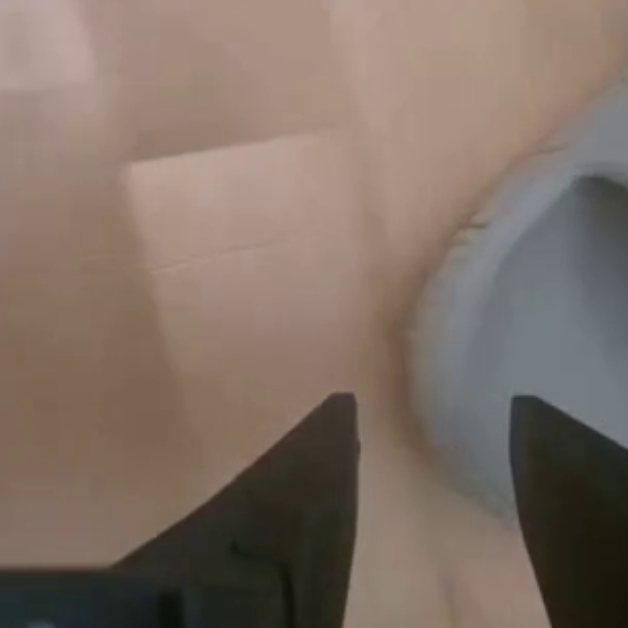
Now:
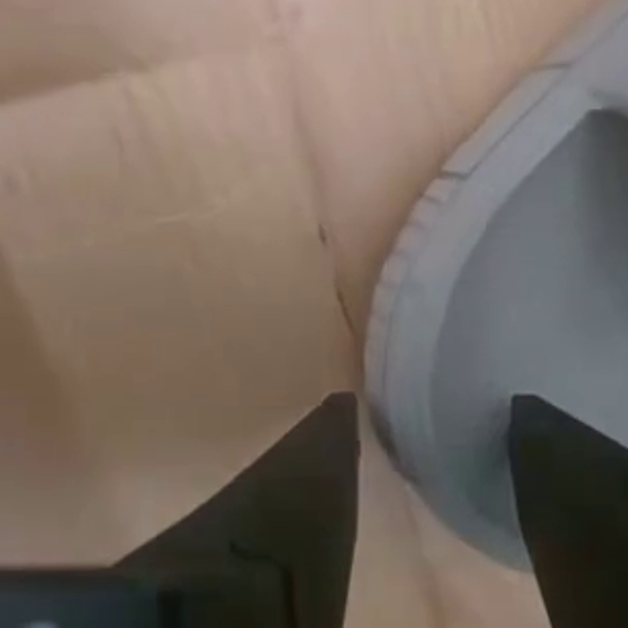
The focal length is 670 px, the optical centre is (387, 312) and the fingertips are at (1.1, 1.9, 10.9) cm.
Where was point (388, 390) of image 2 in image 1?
[428, 389]
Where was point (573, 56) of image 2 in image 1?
[562, 142]
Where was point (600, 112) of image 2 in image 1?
[587, 177]
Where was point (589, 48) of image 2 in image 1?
[574, 136]
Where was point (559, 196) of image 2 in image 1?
[554, 246]
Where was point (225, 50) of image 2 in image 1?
[319, 130]
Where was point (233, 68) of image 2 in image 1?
[320, 144]
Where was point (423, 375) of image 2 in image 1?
[451, 379]
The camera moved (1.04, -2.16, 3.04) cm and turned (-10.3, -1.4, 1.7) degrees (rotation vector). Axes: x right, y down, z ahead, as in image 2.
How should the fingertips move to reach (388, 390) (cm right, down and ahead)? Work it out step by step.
Match in image 1: (428, 389)
Lens distortion: small
Without the rotation = (428, 389) rotated by (10.3, 1.4, -1.7) degrees = (445, 267)
Parallax in y = 267 − 390 = -123 px
Pixels from centre = 267 − 312 = -45 px
Depth = (focal length × move down − pixels from centre × move ahead) / parallax = (670 × (-2.16) − (-45) × 3.04) / (-123) = (-1447.2 − (-136.8)) / (-123) = -1310.4 / (-123) = 10.7 cm
Right of the camera = (x − centre x) × depth / focal length = (388 − 387) × 10.7 / 670 = 0.0 cm
Down from the camera = (y − centre y) × depth / focal length = (390 − 312) × 10.7 / 670 = 1.2 cm
Offset = (right, down, depth) − fingertips = (0.0, 1.2, 10.7) − (1.1, 1.9, 10.9) = (-1.1, -0.7, -0.2) cm
Is that point where the fingertips would close? yes
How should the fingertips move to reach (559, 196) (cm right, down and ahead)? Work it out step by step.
Match in image 1: (554, 246)
Lens distortion: small
Without the rotation = (554, 246) rotated by (10.3, 1.4, -1.7) degrees = (574, 114)
Parallax in y = 114 − 196 = -82 px
Pixels from centre = 114 − 312 = -198 px
Depth = (focal length × move down − pixels from centre × move ahead) / parallax = (670 × (-2.16) − (-198) × 3.04) / (-82) = (-1447.2 − (-601.92)) / (-82) = -845.28 / (-82) = 10.3 cm
Right of the camera = (x − centre x) × depth / focal length = (559 − 387) × 10.3 / 670 = 2.6 cm
Down from the camera = (y − centre y) × depth / focal length = (196 − 312) × 10.3 / 670 = -1.8 cm
Offset = (right, down, depth) − fingertips = (2.6, -1.8, 10.3) − (1.1, 1.9, 10.9) = (1.5, -3.7, -0.6) cm
Is that point where the fingertips would close? no
